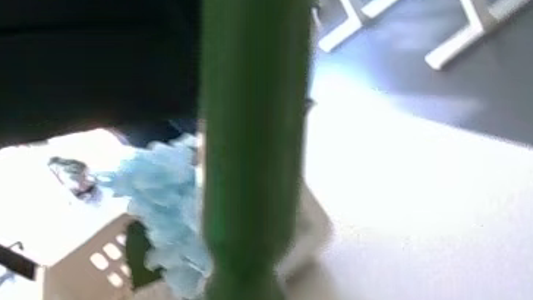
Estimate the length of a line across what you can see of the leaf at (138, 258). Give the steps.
True span ~ 6.8 cm
Edges: (127, 229), (148, 282)
Apparent span = sqrt((148 - 127)**2 + (282 - 229)**2) = 57 px
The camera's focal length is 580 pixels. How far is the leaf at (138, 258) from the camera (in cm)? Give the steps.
Distance = focal length * true span / apparent span = 580 * 6.8 / 57 = 69.2 cm
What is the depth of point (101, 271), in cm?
88.6
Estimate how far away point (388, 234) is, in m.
0.64
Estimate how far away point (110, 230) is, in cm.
89.0
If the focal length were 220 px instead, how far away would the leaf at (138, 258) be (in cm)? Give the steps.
Distance = focal length * true span / apparent span = 220 * 6.8 / 57 = 26.2 cm
